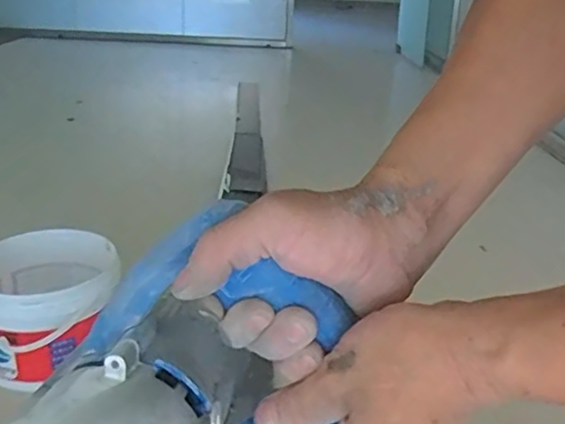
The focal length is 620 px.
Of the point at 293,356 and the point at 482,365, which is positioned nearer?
the point at 482,365

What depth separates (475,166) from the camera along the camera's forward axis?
33.5cm

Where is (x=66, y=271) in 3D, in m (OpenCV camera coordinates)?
(-0.388, 0.101, 1.132)

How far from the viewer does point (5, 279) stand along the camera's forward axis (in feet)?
3.475

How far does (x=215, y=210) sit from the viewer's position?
31.2 centimetres

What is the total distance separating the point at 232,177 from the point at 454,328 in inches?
61.39

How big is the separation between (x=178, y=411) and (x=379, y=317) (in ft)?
0.357

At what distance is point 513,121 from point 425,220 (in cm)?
7.8

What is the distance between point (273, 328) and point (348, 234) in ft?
0.198

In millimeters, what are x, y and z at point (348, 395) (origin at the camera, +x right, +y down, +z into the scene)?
(30, 81, 290)

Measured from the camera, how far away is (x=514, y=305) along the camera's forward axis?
26.9 cm

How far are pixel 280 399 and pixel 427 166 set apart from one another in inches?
5.60

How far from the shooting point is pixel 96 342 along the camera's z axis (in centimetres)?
33.6

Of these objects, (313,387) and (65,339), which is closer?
(313,387)

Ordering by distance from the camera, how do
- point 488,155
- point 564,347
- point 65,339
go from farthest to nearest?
point 65,339 > point 488,155 > point 564,347

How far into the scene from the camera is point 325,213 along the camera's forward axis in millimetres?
299

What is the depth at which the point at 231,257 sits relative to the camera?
292 mm

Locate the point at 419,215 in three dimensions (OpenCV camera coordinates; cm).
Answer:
(7.1, 0.1, 32.1)

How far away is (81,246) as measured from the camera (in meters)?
1.146

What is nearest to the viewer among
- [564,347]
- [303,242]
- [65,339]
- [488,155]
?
[564,347]

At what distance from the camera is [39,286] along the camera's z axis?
1106 mm

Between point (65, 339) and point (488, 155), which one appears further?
point (65, 339)

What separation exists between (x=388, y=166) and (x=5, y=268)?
2.962 ft
